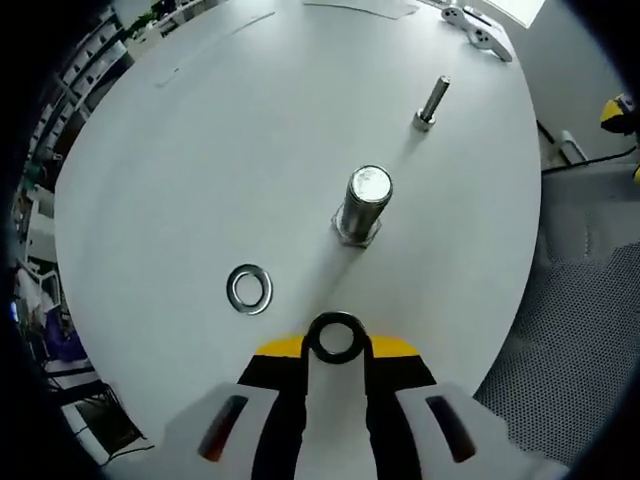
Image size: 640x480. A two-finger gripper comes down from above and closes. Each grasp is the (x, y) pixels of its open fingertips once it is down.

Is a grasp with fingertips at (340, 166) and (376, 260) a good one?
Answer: Yes

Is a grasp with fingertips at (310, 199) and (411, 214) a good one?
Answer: Yes

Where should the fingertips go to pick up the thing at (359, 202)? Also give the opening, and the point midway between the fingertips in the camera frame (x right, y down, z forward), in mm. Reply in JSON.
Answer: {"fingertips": [[316, 197], [404, 228]], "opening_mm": 51, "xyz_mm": [15, -17, 113]}

